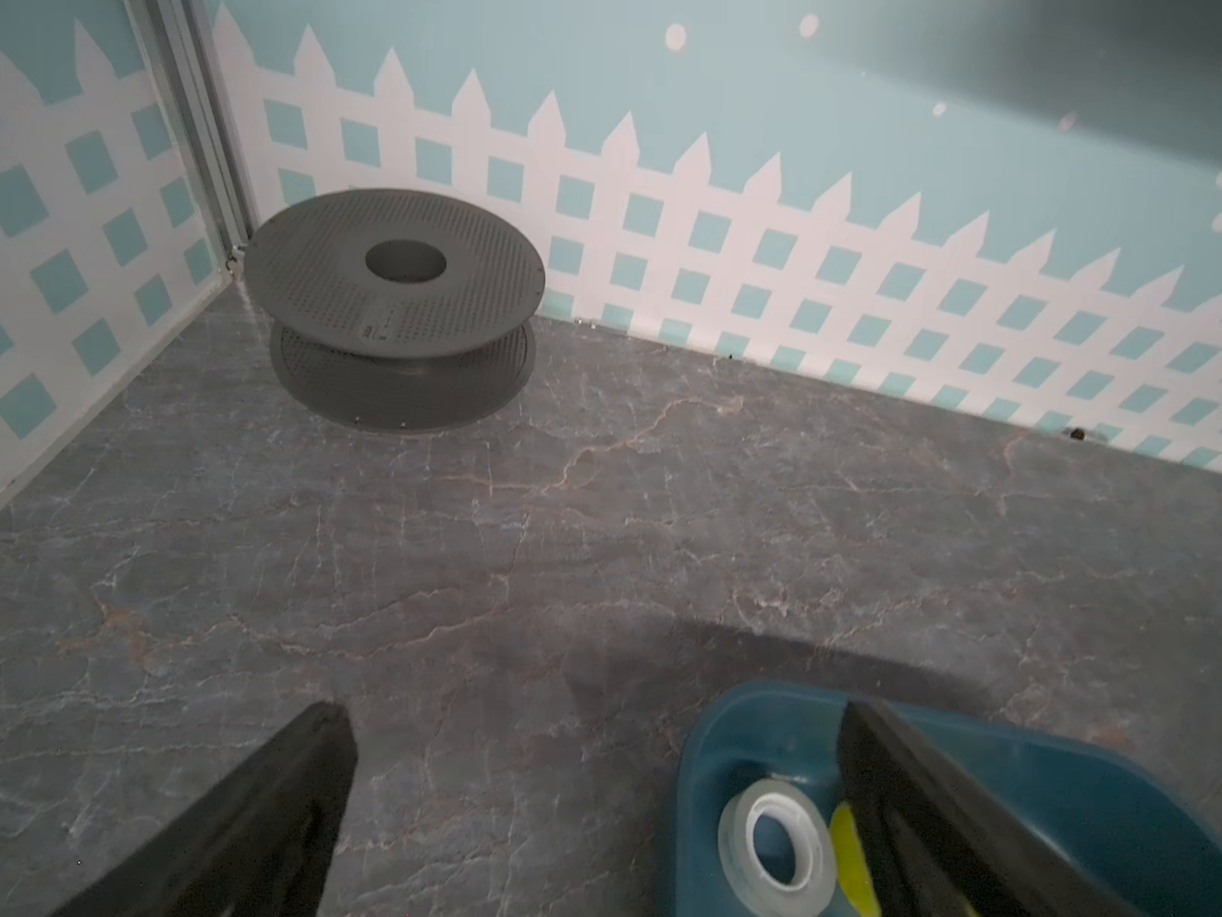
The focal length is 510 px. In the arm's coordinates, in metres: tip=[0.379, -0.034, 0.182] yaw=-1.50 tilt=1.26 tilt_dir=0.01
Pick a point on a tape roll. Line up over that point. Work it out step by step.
Tape roll: pixel (781, 797)
Going straight down, the gripper lands at: (511, 878)
Gap right in the image ≈ 0.122 m
Gap up in the image ≈ 0.029 m
Image right, in the arm's axes = (cos(yaw), sin(yaw)) = (cos(-1.50), sin(-1.50)) = (0.071, -0.997)
Image up, in the arm's axes = (-sin(yaw), cos(yaw)) = (0.997, 0.071)
Move = gap right × image right + gap up × image up = 0.122 × (0.071, -0.997) + 0.029 × (0.997, 0.071) = (0.038, -0.120) m
New position = tip + move = (0.379, -0.034) + (0.038, -0.120) = (0.417, -0.154) m
Distance to move = √(0.038² + (-0.120)²) = 0.126 m
Lined up already (within 0.02 m)? 0.126 ≥ 0.02, so no
